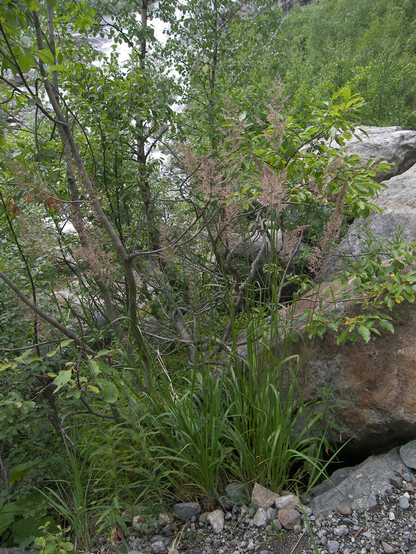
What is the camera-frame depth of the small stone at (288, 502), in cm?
183.9
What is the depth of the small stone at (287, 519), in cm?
174.7
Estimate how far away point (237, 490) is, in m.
1.946
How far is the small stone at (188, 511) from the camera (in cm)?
189.6
